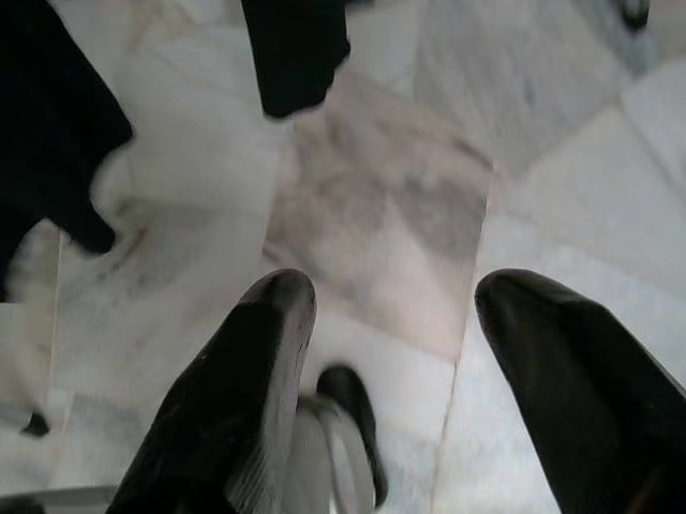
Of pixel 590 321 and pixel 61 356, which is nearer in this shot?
pixel 590 321

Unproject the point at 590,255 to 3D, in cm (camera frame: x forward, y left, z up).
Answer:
(60.5, -34.5, -0.8)

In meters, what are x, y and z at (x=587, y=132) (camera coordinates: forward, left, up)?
(0.628, -0.355, 0.172)

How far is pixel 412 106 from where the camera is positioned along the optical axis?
25.69 inches

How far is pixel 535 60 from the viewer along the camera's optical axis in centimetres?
64.8

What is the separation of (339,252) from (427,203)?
0.481ft

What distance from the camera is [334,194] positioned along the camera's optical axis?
0.645m

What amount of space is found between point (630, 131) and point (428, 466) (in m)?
0.558

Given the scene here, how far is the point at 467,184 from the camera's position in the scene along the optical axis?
0.631 metres

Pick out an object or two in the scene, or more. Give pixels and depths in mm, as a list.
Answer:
- marble floor (386, 203): 636 mm

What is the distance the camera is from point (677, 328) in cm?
58.5

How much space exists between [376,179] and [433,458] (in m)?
0.402

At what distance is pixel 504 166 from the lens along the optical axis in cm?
63.0

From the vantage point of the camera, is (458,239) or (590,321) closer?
(590,321)

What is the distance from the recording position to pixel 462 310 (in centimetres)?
60.7

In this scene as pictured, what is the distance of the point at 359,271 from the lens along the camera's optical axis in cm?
62.7

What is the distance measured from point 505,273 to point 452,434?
0.563 meters
